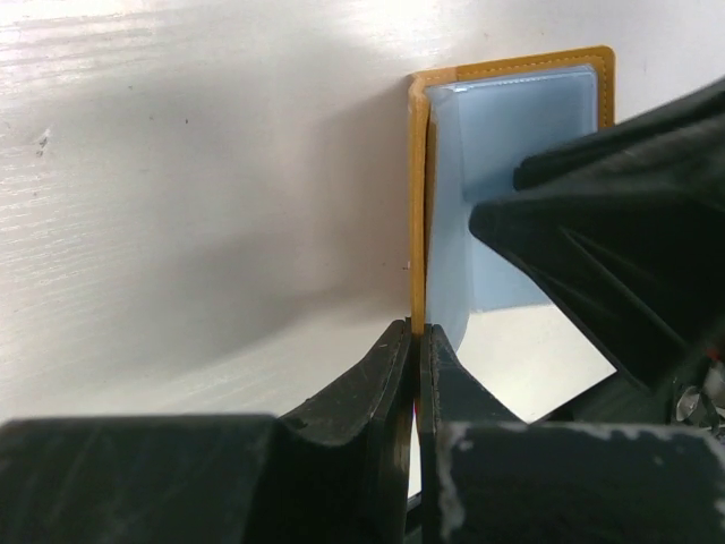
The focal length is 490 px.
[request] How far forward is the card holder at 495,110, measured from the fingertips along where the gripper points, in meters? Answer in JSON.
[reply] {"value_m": 0.076}
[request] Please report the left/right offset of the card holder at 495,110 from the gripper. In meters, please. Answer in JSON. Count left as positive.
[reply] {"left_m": -0.025}
